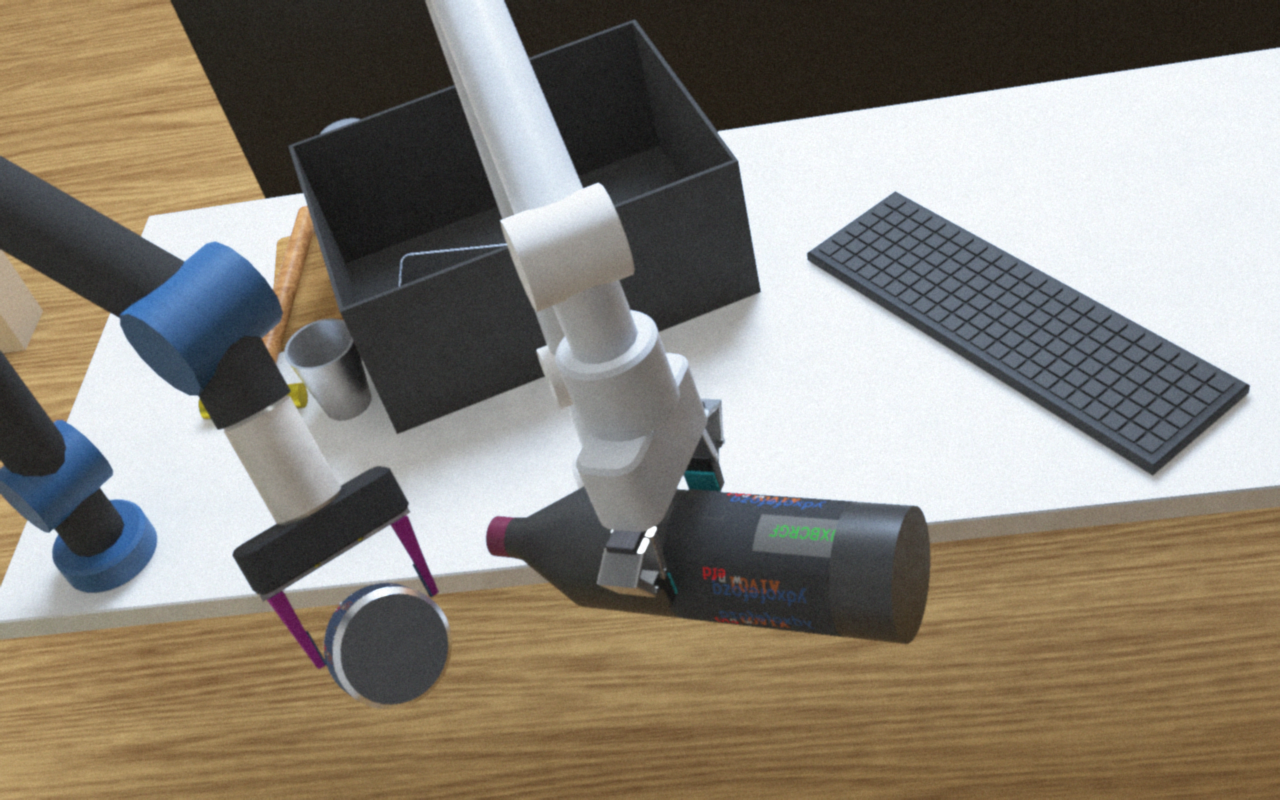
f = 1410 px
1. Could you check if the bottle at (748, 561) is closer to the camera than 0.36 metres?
no
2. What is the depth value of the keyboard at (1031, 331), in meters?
Maybe 1.33 metres.
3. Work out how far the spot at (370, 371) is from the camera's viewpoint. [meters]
Roughly 1.36 metres from the viewpoint.
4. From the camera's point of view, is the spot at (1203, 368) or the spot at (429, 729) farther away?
It would be the spot at (429, 729).
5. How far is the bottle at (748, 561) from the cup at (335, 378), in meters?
Around 0.63 metres.
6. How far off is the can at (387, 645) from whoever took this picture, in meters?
Around 0.98 metres.
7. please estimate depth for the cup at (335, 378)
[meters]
The camera is 1.40 metres from the cup at (335, 378).
